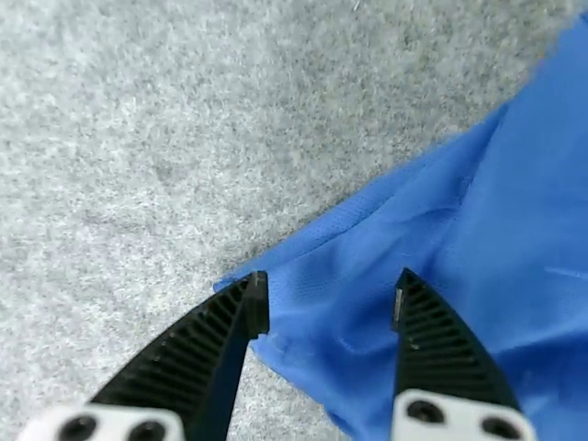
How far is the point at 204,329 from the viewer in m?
0.10

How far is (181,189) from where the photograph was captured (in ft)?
0.49

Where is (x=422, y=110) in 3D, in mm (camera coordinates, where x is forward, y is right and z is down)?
(141, 47, -35)

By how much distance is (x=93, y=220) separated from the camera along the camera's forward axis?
15.5 centimetres

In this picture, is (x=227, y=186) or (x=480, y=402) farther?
(x=227, y=186)

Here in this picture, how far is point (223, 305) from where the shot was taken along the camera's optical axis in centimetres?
11.4

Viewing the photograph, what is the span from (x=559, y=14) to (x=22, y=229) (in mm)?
200

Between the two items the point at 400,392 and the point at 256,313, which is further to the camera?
the point at 256,313

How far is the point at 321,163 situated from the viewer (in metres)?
0.15

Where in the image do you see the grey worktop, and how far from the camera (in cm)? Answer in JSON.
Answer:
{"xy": [139, 138], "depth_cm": 14.5}

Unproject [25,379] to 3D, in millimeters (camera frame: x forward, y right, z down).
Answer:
(176, -109, 69)

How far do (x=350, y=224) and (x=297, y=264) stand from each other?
0.076 feet

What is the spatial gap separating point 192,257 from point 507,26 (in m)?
0.13

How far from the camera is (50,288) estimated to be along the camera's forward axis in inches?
6.45

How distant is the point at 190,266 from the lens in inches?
6.28

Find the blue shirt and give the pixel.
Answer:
(478, 231)

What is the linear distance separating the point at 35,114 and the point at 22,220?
4.1cm

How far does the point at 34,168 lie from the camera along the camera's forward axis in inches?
5.94

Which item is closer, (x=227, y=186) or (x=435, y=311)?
(x=435, y=311)
